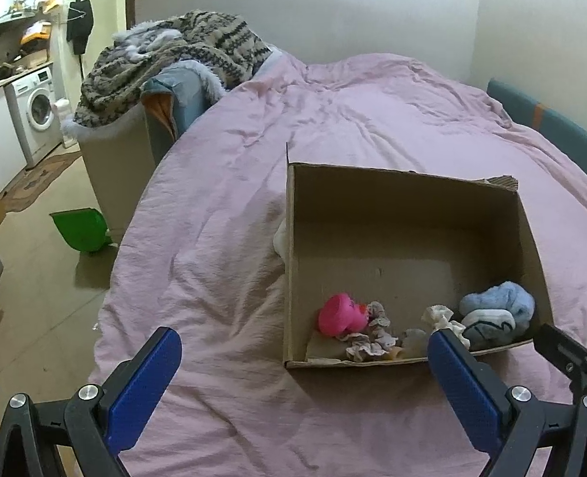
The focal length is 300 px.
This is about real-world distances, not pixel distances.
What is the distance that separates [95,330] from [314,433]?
93.7cm

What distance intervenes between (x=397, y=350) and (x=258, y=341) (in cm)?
14.4

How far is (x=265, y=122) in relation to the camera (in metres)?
0.743

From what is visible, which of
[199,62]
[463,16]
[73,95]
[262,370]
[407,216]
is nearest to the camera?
[262,370]

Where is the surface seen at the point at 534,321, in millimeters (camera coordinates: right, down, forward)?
(276, 95, 246)

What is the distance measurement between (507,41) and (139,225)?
2035mm

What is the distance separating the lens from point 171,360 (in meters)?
0.100

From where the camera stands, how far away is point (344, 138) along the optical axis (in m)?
0.749

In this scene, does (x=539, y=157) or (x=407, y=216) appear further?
(x=539, y=157)

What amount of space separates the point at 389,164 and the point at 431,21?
1.516 metres

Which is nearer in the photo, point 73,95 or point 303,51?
point 303,51

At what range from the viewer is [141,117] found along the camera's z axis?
62.1cm

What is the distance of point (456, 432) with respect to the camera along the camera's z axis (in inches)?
8.42

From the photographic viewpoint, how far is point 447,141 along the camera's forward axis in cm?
83.2

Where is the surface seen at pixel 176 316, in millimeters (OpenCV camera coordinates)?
(-138, 92, 321)

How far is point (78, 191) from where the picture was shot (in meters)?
1.485

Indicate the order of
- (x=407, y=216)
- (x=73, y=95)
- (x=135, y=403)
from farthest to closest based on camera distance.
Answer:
(x=73, y=95)
(x=407, y=216)
(x=135, y=403)

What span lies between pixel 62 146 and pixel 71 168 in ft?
2.345

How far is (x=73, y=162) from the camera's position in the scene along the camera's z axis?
1.812 meters

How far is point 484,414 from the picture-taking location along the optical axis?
5.9cm

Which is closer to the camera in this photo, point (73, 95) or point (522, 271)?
point (522, 271)

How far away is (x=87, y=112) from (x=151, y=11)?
112.2cm

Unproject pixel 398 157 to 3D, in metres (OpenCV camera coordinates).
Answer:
(0.256, -0.200, 0.673)
